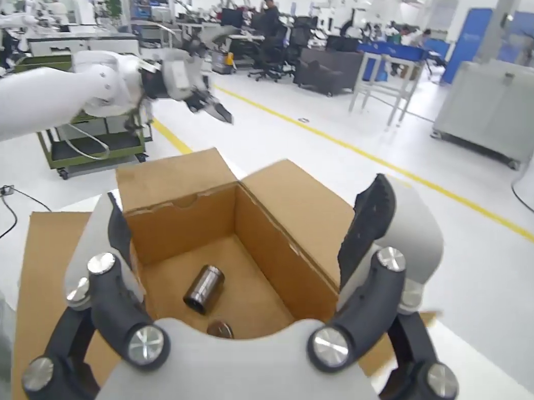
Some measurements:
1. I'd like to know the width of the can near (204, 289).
0.055 m
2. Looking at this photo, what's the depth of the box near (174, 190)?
0.463 m
